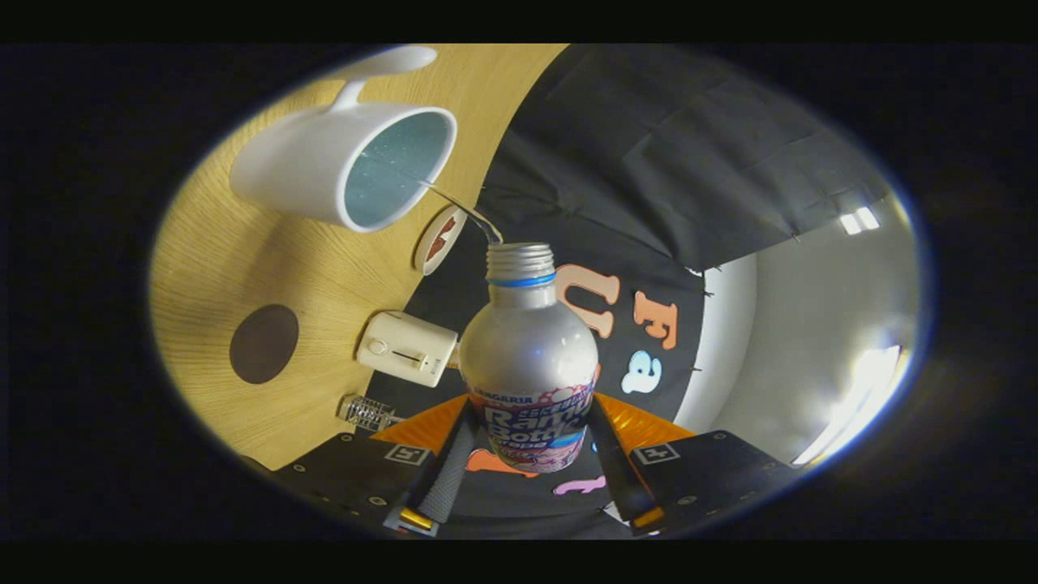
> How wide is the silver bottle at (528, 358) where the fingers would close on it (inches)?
~2.3 in
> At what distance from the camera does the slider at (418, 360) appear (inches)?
~17.1 in
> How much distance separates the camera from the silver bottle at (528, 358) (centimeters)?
~9.8 cm
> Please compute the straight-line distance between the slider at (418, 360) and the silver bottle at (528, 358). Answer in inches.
~15.7 in
